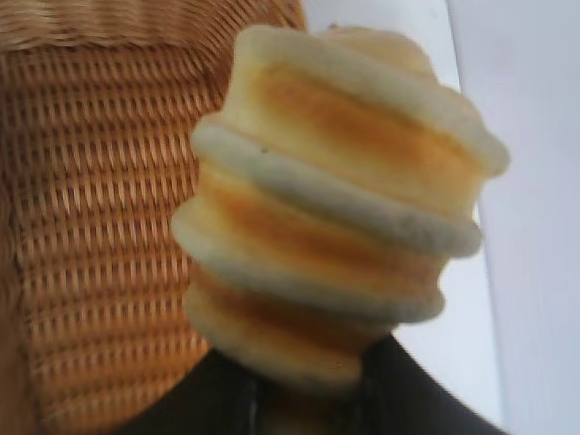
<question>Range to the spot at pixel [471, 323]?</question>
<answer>Approx. 37.0 cm.</answer>
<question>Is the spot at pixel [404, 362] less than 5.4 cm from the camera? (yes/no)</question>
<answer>No.</answer>
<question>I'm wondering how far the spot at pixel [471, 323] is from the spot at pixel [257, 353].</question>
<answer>Approx. 32.3 cm.</answer>
